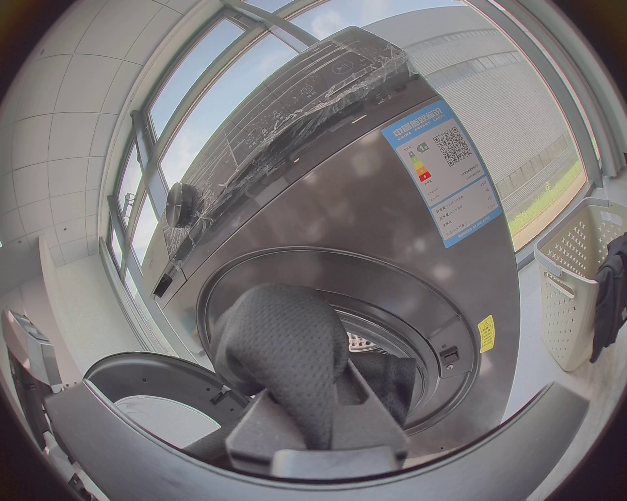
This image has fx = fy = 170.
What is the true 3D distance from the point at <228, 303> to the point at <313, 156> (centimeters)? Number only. 21.4
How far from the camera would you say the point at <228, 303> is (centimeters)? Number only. 21.9
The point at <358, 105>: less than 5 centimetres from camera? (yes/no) no
